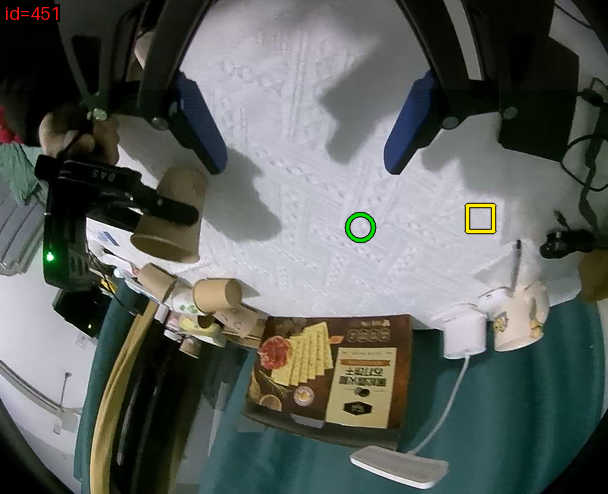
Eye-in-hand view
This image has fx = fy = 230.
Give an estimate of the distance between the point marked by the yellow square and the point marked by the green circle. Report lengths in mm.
133 mm.

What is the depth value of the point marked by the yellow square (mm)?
190 mm.

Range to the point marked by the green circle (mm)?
243 mm.

